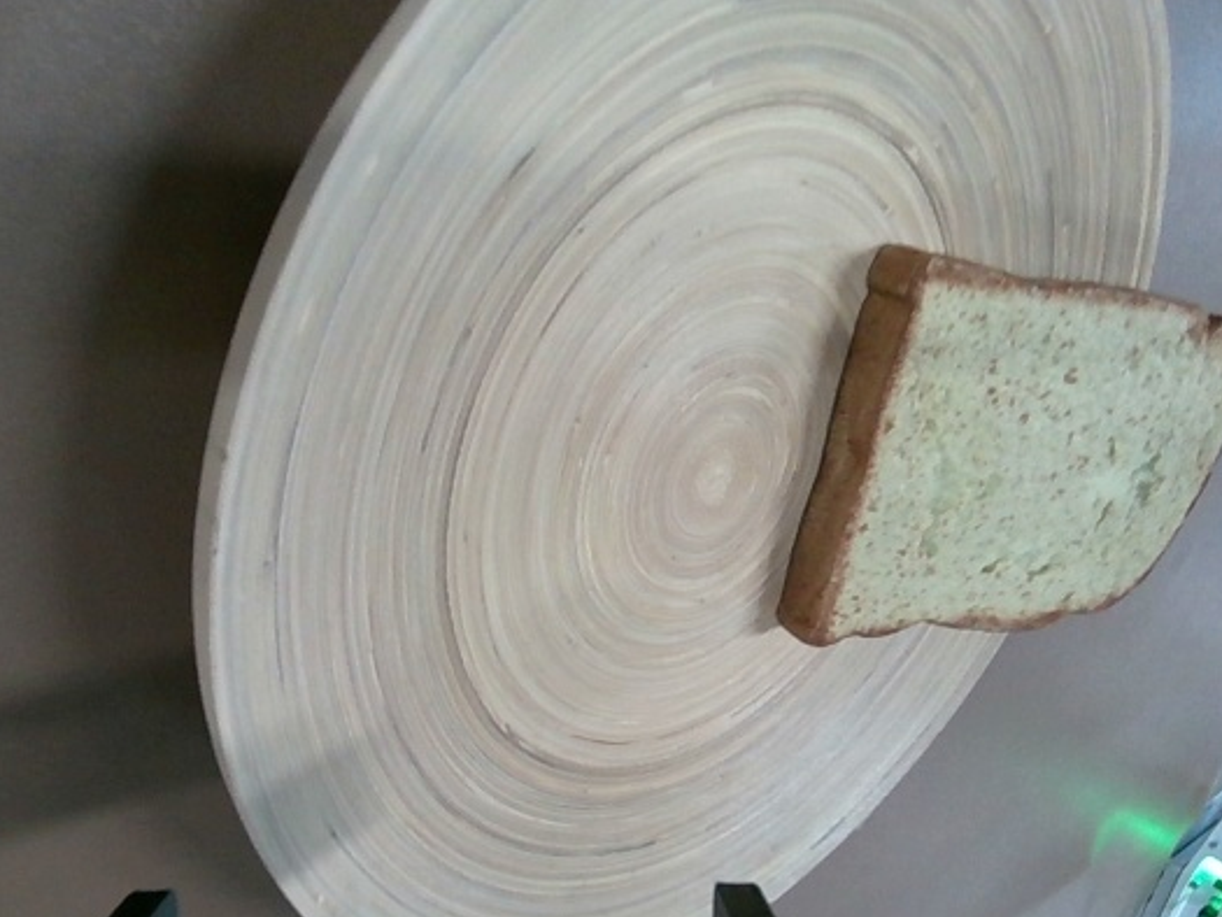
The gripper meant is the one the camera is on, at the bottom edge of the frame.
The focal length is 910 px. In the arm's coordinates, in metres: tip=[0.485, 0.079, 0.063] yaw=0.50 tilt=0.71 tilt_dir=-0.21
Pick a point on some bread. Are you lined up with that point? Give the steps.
Bread: at (1025, 438)
Where the gripper would land if lowered straight down: (366, 790)
Gap right in the picture ≈ 0.211 m
Gap up in the picture ≈ 0.033 m
Picture right, in the arm's axes = (cos(yaw), sin(yaw)) = (cos(0.50), sin(0.50)) = (0.878, 0.479)
Picture up, in the arm's axes = (-sin(yaw), cos(yaw)) = (-0.479, 0.878)
Move = gap right * picture right + gap up * picture up = 0.211 * (0.878, 0.479) + 0.033 * (-0.479, 0.878) = (0.169, 0.130) m
Goal = tip + move = (0.485, 0.079) + (0.169, 0.130) = (0.654, 0.209) m
Distance to move = sqrt(0.169^2 + 0.130^2) = 0.213 m
Lined up (within 0.02 m)? 0.213 >= 0.02, so no
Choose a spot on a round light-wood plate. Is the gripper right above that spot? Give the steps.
Round light-wood plate: at (513, 706)
Where the gripper would land if lowered straight down: (366, 790)
Gap right in the picture ≈ 0.048 m
Gap up in the picture ≈ -0.009 m (as if seen from straight overhead; perspective puts the point's pixel above the landing spot)
Picture right, in the arm's axes = (cos(yaw), sin(yaw)) = (cos(0.50), sin(0.50)) = (0.878, 0.479)
Picture up, in the arm's axes = (-sin(yaw), cos(yaw)) = (-0.479, 0.878)
Move = gap right * picture right + gap up * picture up = 0.048 * (0.878, 0.479) + (-0.009) * (-0.479, 0.878) = (0.046, 0.015) m
Goal = tip + move = (0.485, 0.079) + (0.046, 0.015) = (0.531, 0.094) m
Distance to move = sqrt(0.046^2 + 0.015^2) = 0.048 m
Lined up (within 0.02 m)? 0.048 >= 0.02, so no
